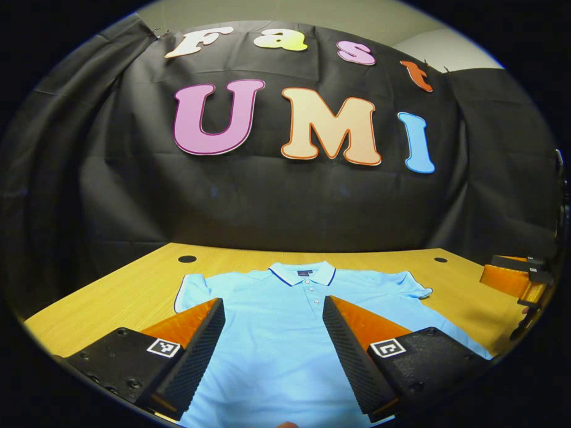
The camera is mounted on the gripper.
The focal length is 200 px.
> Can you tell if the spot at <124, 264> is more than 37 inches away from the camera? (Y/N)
N.
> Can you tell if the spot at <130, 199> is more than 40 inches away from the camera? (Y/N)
N.
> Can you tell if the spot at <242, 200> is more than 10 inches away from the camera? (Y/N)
Y.
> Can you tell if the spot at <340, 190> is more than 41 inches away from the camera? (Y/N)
N.
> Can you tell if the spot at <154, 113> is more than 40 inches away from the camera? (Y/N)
N.
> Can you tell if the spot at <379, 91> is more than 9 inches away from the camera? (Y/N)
Y.
